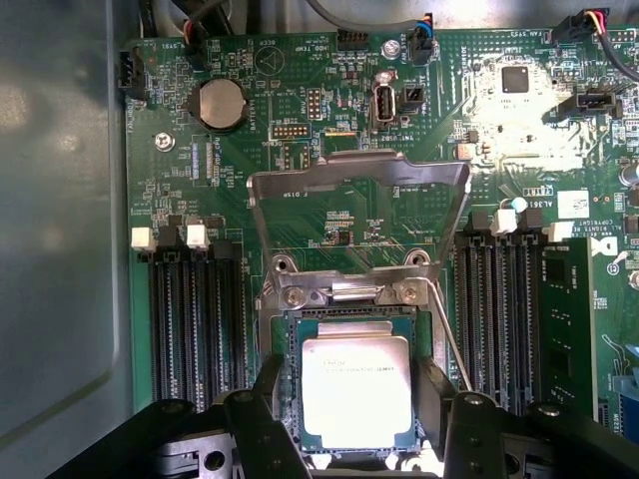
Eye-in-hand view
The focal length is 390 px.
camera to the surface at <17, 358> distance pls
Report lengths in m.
0.105 m
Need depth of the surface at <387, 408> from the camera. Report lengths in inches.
6.1 in
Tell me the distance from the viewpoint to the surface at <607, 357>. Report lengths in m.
0.164 m
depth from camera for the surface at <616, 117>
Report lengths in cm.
16.3 cm
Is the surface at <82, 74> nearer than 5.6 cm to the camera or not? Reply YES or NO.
NO
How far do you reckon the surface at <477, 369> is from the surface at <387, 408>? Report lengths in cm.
4.1 cm
